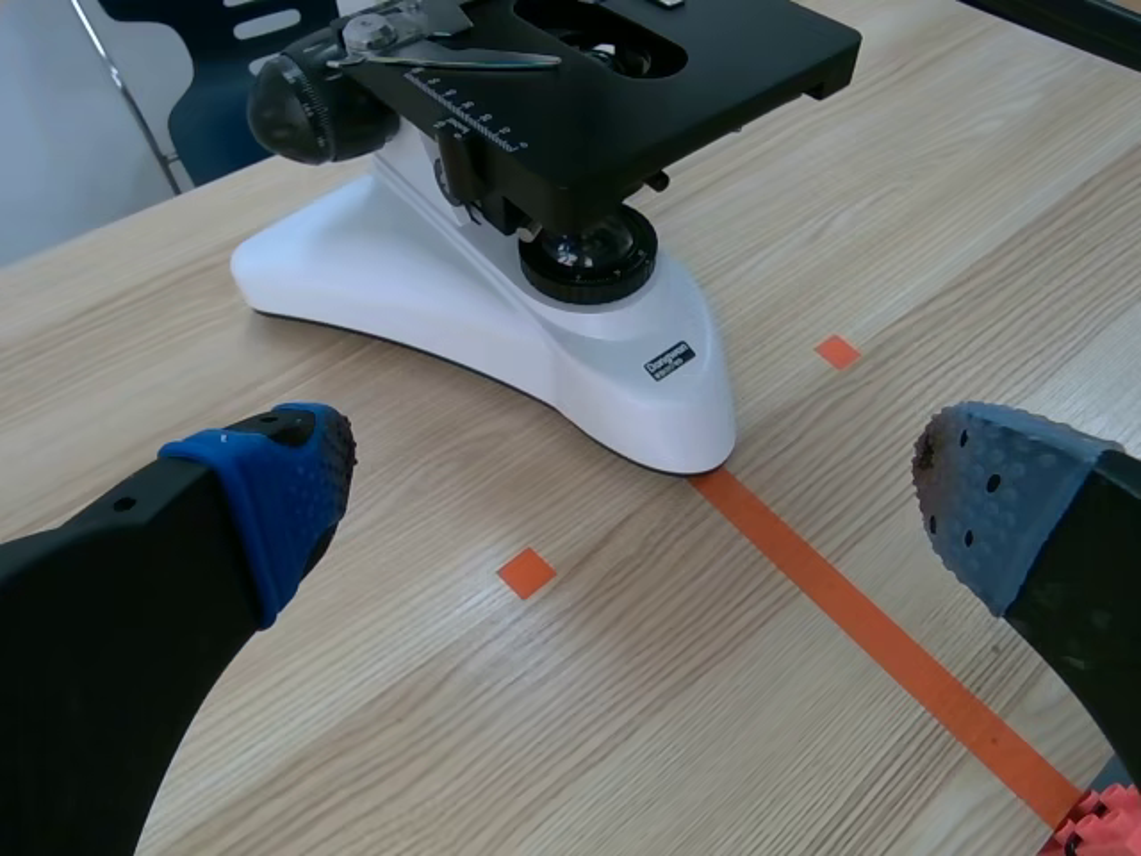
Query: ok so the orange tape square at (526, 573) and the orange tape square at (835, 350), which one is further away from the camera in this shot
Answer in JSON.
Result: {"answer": "orange tape square at (835, 350)"}
